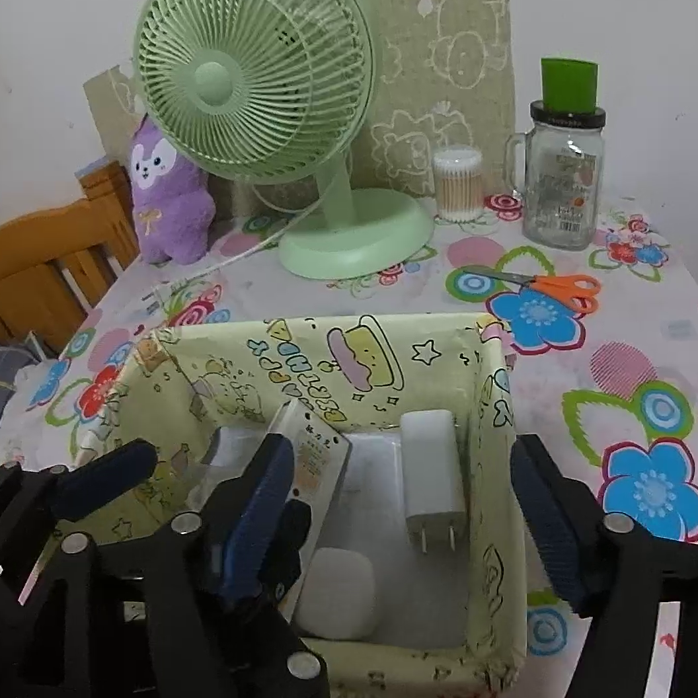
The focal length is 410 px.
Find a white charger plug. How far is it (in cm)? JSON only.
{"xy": [434, 480], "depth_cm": 17.4}
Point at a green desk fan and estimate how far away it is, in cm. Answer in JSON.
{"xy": [259, 77], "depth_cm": 22.1}
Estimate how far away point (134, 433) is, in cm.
18.1
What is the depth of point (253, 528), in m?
0.081
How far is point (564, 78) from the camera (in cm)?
27.3
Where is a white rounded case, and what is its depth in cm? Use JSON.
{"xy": [338, 593], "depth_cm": 16.1}
